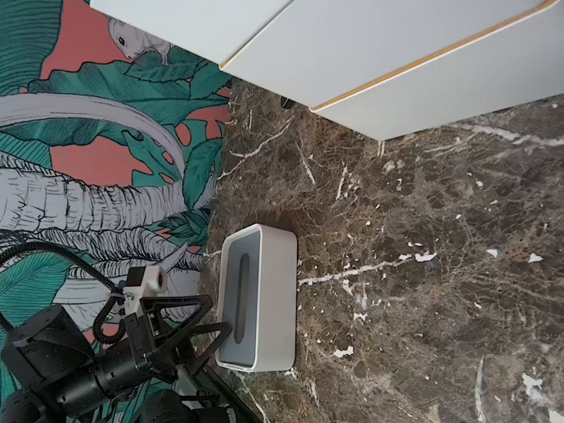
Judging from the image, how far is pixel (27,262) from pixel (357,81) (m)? around 0.673 m
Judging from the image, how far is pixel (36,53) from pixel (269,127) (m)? around 0.451 m
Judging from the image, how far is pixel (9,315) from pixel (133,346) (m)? around 0.433 m
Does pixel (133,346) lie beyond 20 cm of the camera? yes
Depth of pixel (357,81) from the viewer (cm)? around 27.3 cm
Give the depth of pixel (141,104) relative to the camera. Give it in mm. around 750 mm
